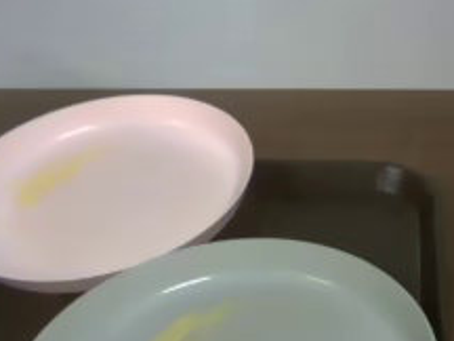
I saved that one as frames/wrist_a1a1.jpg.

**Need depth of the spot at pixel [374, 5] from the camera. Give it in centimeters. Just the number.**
57.6

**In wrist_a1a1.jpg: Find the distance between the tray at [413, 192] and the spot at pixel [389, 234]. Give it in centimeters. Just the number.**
4.7

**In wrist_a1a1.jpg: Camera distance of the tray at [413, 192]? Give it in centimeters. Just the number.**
44.7

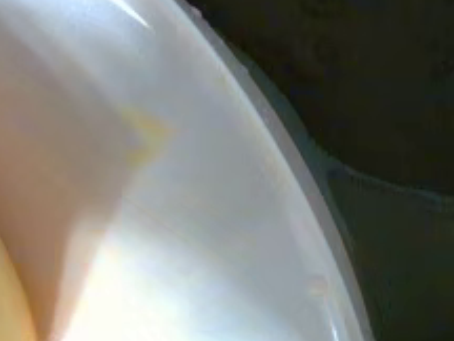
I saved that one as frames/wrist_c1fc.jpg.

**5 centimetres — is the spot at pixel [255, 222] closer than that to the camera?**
Nope

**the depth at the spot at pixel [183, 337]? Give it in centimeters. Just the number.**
11.7

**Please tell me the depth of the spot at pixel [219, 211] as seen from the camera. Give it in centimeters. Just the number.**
10.8

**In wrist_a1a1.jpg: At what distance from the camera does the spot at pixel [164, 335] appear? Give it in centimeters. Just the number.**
36.6

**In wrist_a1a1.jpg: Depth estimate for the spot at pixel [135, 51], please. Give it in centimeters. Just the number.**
65.2

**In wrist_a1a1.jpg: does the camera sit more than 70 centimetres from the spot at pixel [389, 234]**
Nope

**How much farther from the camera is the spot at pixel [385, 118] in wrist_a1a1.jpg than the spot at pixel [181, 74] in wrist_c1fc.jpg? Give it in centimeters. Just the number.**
45.2

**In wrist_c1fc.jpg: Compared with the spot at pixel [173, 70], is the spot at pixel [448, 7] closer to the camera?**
Yep

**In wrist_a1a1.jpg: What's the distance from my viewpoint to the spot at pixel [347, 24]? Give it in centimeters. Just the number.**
59.1

